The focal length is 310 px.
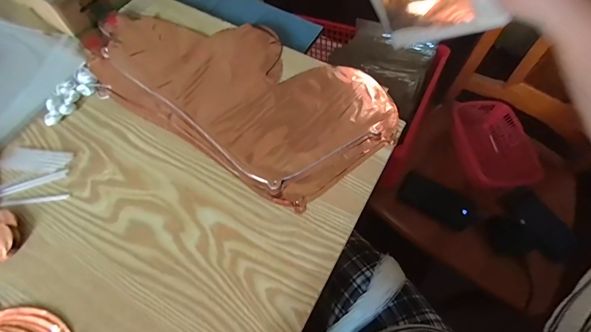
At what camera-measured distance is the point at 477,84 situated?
81.5 cm

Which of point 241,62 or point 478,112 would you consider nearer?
point 241,62

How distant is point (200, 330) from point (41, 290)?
18.7cm

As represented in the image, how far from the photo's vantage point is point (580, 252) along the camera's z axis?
685 mm

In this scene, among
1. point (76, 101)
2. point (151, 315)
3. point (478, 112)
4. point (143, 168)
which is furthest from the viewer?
point (478, 112)

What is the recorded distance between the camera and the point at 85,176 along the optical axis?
1.319ft

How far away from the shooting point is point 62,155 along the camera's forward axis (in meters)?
0.414

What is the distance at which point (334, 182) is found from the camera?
390 millimetres

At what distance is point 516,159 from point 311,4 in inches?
81.57

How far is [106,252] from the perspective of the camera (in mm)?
360

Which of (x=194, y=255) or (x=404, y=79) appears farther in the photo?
(x=404, y=79)

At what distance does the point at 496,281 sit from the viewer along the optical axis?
660 mm

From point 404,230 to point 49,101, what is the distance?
0.698 m

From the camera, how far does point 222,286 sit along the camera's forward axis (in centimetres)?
34.1

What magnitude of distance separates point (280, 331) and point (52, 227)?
11.80 inches

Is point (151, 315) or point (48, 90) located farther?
point (48, 90)

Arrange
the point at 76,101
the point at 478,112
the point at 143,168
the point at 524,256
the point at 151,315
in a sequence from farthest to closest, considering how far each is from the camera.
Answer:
the point at 478,112 → the point at 524,256 → the point at 76,101 → the point at 143,168 → the point at 151,315

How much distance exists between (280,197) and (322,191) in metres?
0.052

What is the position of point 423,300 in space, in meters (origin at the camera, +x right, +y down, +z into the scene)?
(0.211, 0.222, 0.520)

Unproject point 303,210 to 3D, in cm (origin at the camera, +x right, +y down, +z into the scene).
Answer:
(0.9, 5.4, 37.3)

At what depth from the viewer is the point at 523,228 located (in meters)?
0.732

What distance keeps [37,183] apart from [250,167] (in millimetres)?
278

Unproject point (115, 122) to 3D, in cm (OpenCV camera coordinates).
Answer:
(-25.6, -6.2, 43.6)
